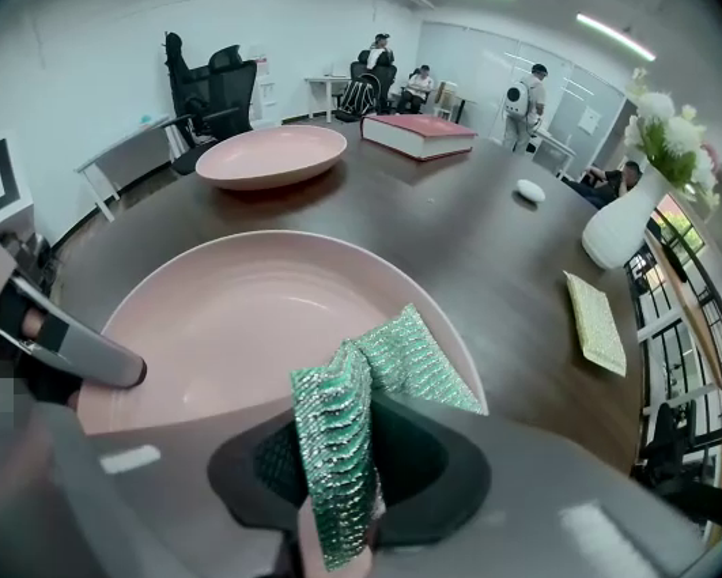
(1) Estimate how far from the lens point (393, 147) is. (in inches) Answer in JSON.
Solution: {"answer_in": 14.8}
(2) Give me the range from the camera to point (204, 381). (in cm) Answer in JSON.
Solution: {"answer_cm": 10.9}
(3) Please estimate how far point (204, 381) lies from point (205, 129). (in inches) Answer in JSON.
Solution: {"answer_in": 104.9}
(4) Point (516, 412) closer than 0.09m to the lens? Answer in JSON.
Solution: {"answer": false}
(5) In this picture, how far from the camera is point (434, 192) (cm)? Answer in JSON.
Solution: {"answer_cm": 29.0}
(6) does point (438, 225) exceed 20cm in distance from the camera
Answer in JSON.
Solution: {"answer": true}
